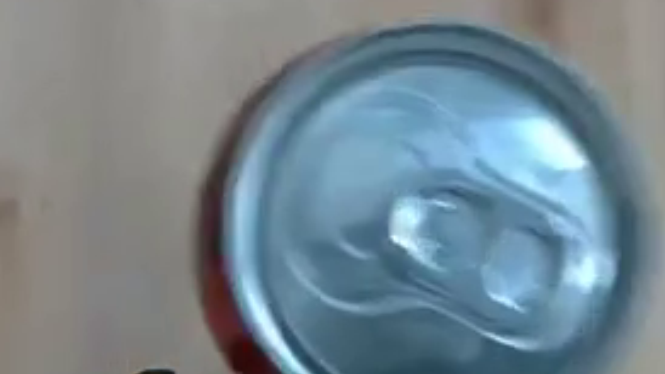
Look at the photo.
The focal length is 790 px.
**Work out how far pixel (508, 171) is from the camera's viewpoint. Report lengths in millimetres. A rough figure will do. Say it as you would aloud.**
One hundred one millimetres.

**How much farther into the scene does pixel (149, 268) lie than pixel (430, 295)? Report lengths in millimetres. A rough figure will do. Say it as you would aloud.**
One hundred seventeen millimetres.

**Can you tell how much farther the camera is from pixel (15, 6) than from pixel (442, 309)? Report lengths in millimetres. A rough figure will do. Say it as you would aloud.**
One hundred twenty-nine millimetres.

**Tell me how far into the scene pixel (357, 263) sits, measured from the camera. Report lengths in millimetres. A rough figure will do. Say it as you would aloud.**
Ninety-seven millimetres.

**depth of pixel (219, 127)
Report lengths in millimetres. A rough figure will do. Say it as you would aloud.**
Two hundred twenty-three millimetres.

